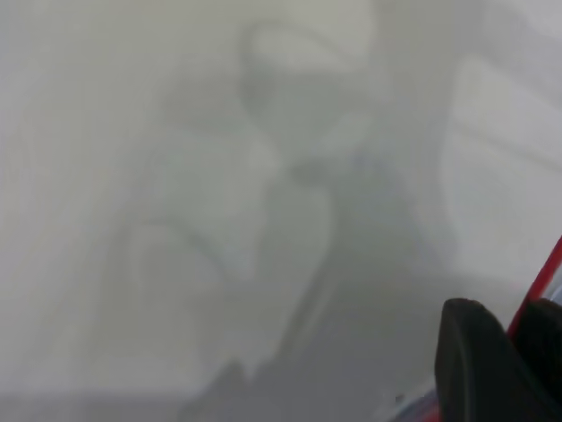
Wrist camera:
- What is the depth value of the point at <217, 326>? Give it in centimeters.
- 24.0 cm, roughly.
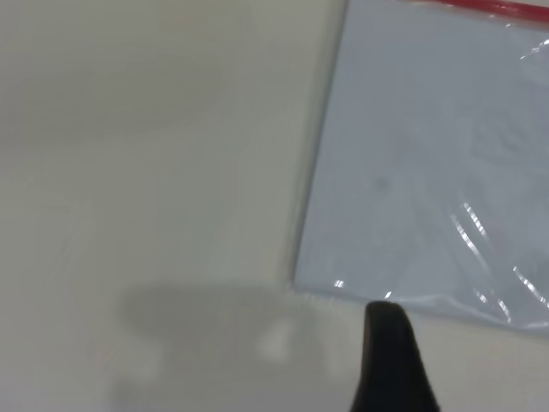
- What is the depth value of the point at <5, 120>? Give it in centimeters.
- 40.0 cm, roughly.
